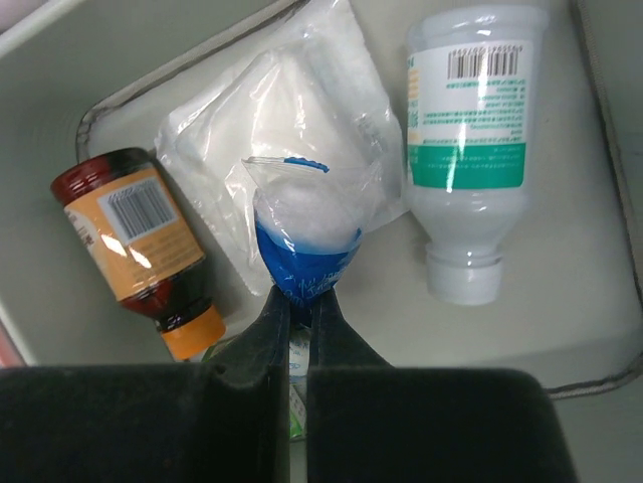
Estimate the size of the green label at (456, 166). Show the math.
True size ≈ 3.7 cm
Endpoints: (411, 167), (524, 165)
Size in the image = √((524 − 411)² + (167 − 165)²) = 113 px
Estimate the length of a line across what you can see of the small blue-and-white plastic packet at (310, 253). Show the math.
True size ≈ 4.5 cm
Endpoints: (309, 306), (312, 161)
Size in the image = √((312 − 309)² + (306 − 161)²) = 145 px
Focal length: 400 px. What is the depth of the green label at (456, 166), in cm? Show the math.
Distance from the camera = focal length × true size ÷ size in the image = 400 × 3.7 ÷ 113 = 13.1 cm
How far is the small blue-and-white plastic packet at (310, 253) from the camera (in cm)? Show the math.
Distance from the camera = focal length × true size ÷ size in the image = 400 × 4.5 ÷ 145 = 12.4 cm
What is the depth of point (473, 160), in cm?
12.8
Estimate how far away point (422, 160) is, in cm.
13.7
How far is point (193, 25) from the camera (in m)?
0.156
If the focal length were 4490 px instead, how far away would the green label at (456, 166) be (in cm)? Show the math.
Distance from the camera = focal length × true size ÷ size in the image = 4490 × 3.7 ÷ 113 = 147.0 cm
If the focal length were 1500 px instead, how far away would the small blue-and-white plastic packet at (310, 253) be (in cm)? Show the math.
Distance from the camera = focal length × true size ÷ size in the image = 1500 × 4.5 ÷ 145 = 46.6 cm
